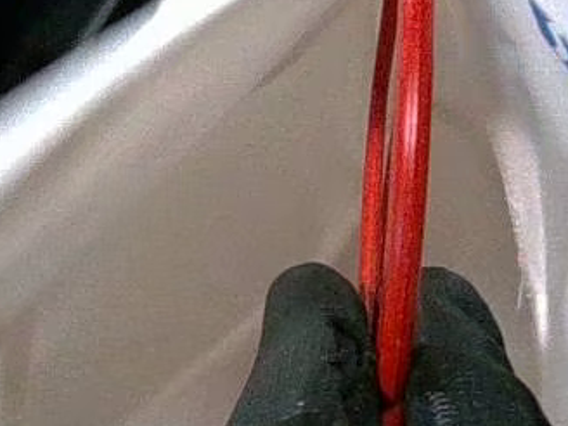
Determine the distance from pixel (267, 418) to pixel (501, 418). Measure in centimetres.
Answer: As the crow flies, pixel (267, 418) to pixel (501, 418) is 2.1 cm.
Give me the range from the camera to pixel (407, 388). Measure in centimetres.
Answer: In this image, the depth of pixel (407, 388) is roughly 6.6 cm.
Say the depth of pixel (345, 343). Measure in centimetres.
Answer: The picture puts pixel (345, 343) at a depth of 6.9 cm.
Give me the range from the camera to pixel (444, 409). Measure in centimetres.
Answer: As far as I can tell, pixel (444, 409) is 6.3 cm from the camera.
